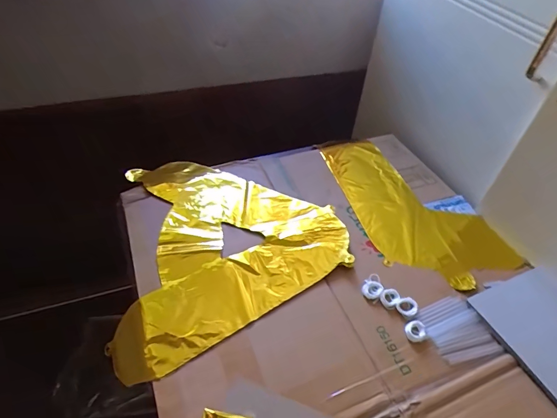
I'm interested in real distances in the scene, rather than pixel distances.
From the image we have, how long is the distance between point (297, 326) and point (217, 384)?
12.0 centimetres

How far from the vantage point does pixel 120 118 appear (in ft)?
3.390

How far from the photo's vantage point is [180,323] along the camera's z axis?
46.5 centimetres

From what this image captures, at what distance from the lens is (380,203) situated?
0.646m

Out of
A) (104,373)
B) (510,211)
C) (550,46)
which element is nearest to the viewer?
(550,46)

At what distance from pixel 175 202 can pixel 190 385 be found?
0.306m

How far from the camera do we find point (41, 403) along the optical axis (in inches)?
31.61

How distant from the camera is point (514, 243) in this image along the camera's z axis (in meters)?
0.599

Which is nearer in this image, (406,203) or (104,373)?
(406,203)

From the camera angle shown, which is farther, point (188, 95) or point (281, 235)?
point (188, 95)

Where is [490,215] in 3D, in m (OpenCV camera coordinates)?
(0.356, 0.010, 0.607)

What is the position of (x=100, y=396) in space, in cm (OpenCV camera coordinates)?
(-41.2, 43.3, 83.6)

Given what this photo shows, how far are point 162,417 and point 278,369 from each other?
13.8 centimetres

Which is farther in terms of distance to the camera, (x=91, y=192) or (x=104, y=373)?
(x=104, y=373)

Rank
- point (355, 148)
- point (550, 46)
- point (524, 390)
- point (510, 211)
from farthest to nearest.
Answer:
point (355, 148) → point (510, 211) → point (550, 46) → point (524, 390)

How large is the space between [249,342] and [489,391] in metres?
0.293

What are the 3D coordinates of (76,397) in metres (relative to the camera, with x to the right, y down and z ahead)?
(-0.461, 0.432, 0.825)

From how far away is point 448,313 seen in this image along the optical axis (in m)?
0.495

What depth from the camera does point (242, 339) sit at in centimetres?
45.6

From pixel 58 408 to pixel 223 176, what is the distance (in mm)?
654

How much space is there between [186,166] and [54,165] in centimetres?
21.6

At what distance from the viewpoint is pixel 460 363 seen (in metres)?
0.452

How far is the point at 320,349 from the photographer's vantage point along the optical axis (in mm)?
455
